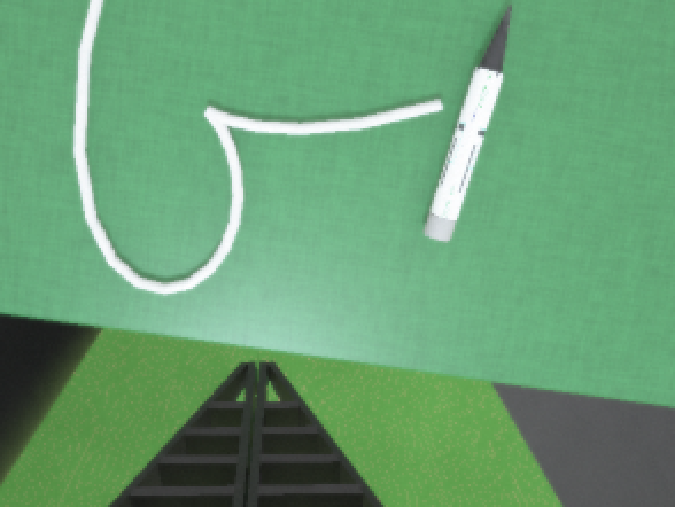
As the crow flies, point 175,205 to the marker near 469,136 is 0.18 m.
In this image, the depth of the marker near 469,136 is roughly 0.43 m.
The photo places point 81,69 at a depth of 0.41 m.
Seen from the camera, point 127,326 lies at a depth of 0.47 m.
